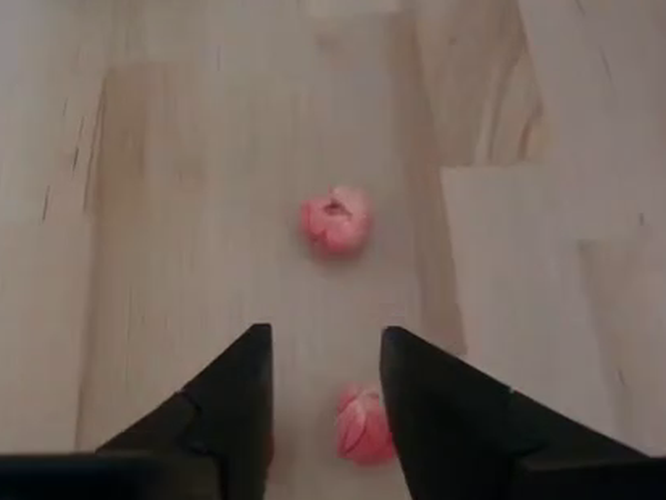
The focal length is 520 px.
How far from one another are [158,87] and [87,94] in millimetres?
32

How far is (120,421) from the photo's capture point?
175 millimetres

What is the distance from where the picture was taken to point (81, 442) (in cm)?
17.1

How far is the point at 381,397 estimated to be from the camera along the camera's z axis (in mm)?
167

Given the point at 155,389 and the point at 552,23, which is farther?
the point at 552,23

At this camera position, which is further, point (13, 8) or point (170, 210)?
point (13, 8)

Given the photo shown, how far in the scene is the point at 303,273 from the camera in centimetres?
19.7

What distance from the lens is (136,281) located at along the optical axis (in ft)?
0.63

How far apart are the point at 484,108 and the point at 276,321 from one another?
12.5 centimetres

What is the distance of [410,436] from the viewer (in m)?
0.09

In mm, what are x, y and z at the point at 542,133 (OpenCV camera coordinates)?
(85, -48, 224)

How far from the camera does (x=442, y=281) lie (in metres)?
0.20

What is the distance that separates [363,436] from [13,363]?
12.9 centimetres

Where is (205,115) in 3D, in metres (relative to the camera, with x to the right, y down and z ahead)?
(-0.055, -0.058, 0.220)

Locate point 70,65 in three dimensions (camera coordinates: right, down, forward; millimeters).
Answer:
(-120, -84, 227)

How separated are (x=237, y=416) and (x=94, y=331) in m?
0.14

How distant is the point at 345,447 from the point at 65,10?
0.763 ft

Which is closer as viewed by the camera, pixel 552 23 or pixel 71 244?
pixel 71 244

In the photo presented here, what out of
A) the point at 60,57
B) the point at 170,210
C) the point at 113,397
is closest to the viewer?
the point at 113,397

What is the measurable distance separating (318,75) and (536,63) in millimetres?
94

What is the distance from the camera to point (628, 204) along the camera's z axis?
0.21 m

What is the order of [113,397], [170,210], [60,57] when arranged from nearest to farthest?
[113,397], [170,210], [60,57]

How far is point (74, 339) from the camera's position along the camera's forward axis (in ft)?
0.60
